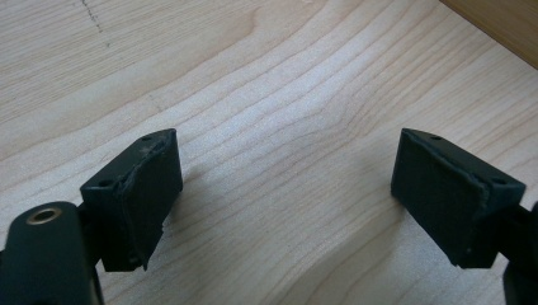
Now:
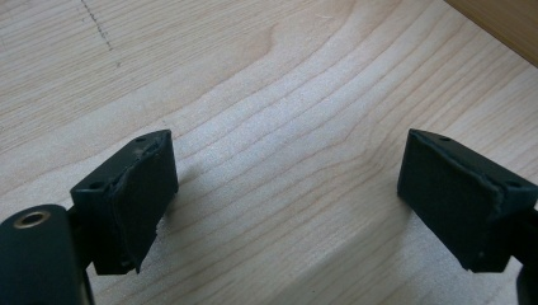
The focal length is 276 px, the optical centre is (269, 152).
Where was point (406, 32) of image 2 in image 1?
[382, 14]
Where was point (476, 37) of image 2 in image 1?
[447, 18]
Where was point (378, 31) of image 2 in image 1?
[355, 13]
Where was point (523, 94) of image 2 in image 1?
[489, 69]
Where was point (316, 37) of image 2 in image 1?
[296, 19]
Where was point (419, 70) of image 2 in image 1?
[393, 48]
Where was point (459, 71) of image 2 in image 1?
[431, 49]
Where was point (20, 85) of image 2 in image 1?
[13, 64]
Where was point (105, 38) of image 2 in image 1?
[96, 21]
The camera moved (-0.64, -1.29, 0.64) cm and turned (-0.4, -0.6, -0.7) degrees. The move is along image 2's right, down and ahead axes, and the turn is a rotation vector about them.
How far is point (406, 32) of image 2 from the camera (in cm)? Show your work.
In image 1: (382, 14)
Lens distortion: small
With the camera's turn undone = (382, 14) rotated by (0.4, 0.6, 0.7) degrees = (388, 12)
Disparity in y = 12 - 32 = -20 px
Pixels from centre = 12 - 152 = -140 px
Depth = (focal length · move down - pixels from centre · move ahead) / disparity = (276 · (-1.29) - (-140) · 0.64) / (-20) = (-356.04 - (-89.6)) / (-20) = -266.44 / (-20) = 13.3 cm
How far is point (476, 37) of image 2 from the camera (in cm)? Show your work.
In image 1: (447, 18)
Lens distortion: small
With the camera's turn undone = (447, 18) rotated by (0.4, 0.6, 0.7) degrees = (453, 17)
Disparity in x = 453 - 476 = -23 px
Pixels from centre = 453 - 269 = 184 px
Depth = (focal length · move right - pixels from centre · move ahead) / disparity = (276 · (-0.64) - 184 · 0.64) / (-23) = (-176.64 - 117.76) / (-23) = -294.4 / (-23) = 12.8 cm
